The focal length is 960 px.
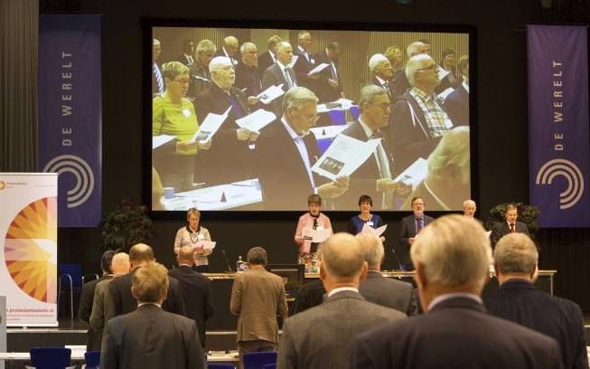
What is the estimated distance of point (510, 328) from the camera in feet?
6.70

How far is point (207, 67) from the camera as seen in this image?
14055 mm

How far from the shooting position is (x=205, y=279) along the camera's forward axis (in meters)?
7.88

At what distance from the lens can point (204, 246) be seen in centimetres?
1095

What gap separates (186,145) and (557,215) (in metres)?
5.61

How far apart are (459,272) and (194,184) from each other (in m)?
12.1

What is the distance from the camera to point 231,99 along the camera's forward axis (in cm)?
1407

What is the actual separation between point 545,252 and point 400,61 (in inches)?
147

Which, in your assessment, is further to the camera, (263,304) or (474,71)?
(474,71)

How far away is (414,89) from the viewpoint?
14406 millimetres

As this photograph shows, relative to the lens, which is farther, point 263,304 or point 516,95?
point 516,95

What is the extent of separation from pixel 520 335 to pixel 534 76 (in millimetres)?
12818

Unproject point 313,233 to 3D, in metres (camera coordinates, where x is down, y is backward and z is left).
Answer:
(0.58, -11.32, -0.22)

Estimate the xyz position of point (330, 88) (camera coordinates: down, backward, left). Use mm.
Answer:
(-1437, -14273, -526)

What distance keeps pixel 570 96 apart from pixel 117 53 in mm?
6804

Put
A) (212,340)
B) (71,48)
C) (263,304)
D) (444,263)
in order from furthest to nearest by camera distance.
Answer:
(71,48)
(212,340)
(263,304)
(444,263)

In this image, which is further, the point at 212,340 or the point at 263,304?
the point at 212,340

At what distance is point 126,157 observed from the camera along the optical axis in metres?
14.2

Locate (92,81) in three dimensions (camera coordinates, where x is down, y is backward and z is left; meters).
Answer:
(-1.46, -13.59, 2.88)

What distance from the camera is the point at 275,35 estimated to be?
559 inches

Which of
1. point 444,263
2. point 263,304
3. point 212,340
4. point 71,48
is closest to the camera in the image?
point 444,263

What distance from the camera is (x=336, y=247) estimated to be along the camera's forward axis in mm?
3330

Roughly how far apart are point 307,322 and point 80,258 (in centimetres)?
1109
